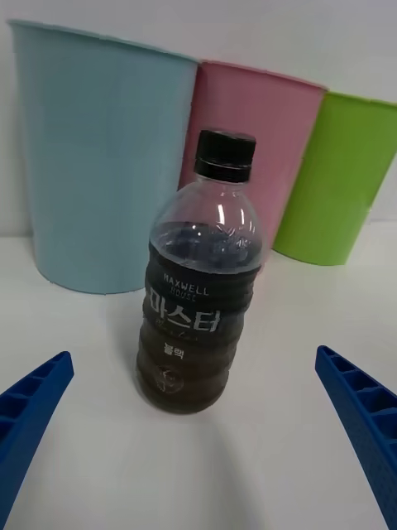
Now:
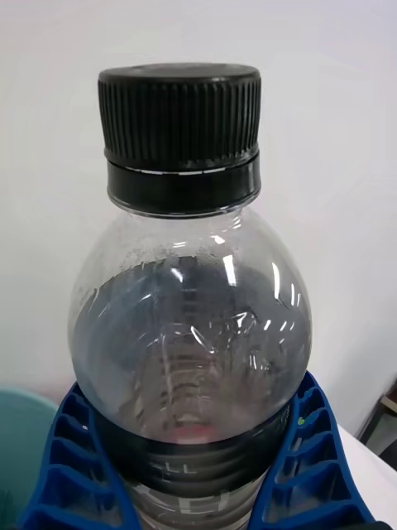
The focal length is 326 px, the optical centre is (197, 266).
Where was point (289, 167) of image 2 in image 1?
out of view
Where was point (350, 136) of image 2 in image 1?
out of view
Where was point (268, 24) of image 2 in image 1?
out of view
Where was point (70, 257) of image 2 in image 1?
out of view
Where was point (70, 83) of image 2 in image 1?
out of view
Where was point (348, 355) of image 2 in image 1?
out of view
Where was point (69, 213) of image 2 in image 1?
out of view
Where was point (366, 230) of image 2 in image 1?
out of view
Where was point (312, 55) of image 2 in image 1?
out of view
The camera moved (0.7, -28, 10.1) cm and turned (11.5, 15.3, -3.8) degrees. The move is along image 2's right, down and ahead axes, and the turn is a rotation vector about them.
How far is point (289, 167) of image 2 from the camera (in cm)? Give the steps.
In image 1: out of view, so can't triangulate
Depth by eye: about 38.3 cm
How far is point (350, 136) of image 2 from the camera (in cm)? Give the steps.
In image 1: out of view, so can't triangulate
Depth by eye: about 42.6 cm
